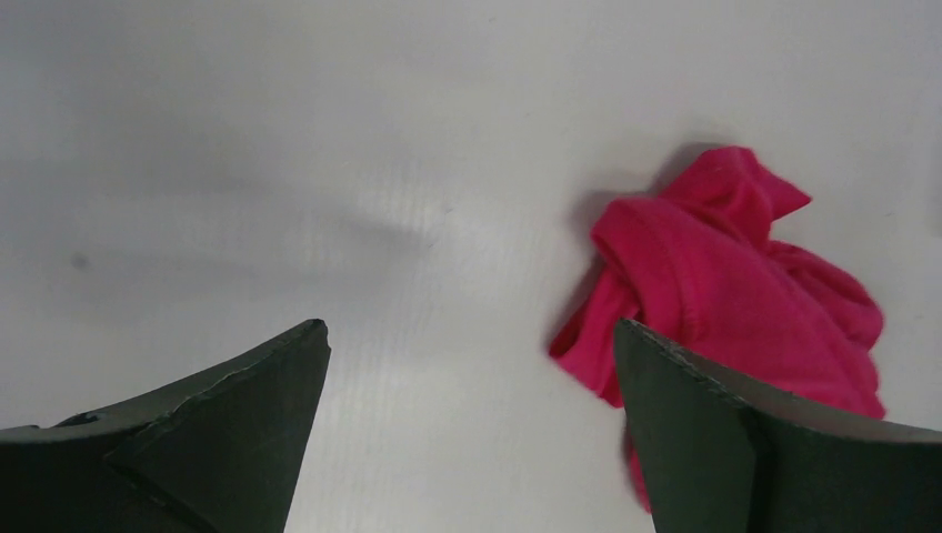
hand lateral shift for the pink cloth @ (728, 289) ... right: 5.0 inches
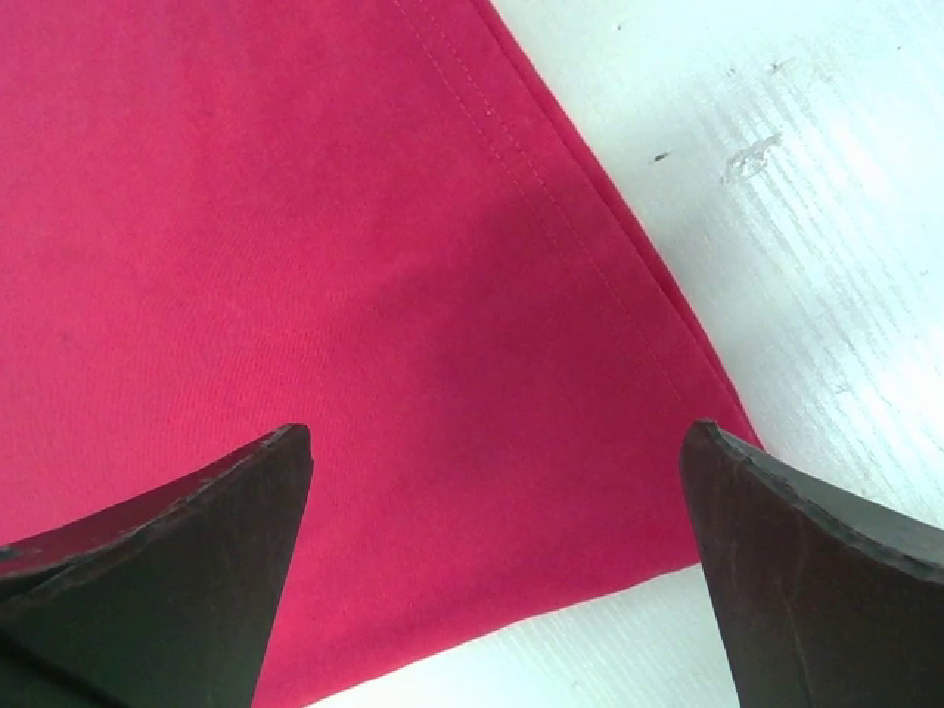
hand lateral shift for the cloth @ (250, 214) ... left: 3.4 inches
